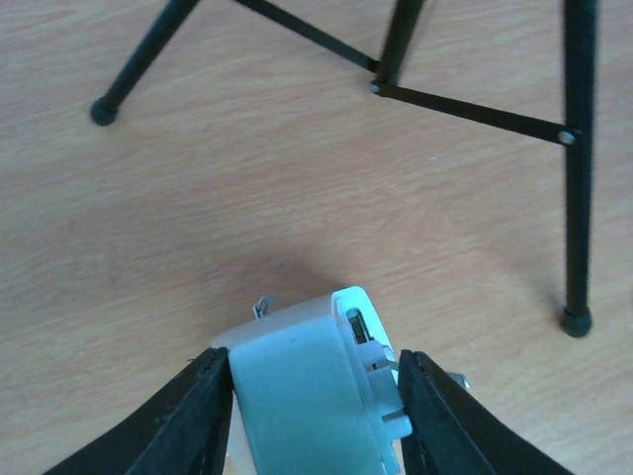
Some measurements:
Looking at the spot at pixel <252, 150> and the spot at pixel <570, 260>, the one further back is the spot at pixel <252, 150>.
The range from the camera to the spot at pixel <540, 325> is 28.1 centimeters.
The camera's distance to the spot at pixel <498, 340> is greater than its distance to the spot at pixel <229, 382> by 18.5 centimeters.
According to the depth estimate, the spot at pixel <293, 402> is 8.9 centimeters from the camera.
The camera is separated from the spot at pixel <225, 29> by 34.9 centimeters.
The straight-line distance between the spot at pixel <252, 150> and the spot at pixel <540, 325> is 25.6 centimeters.
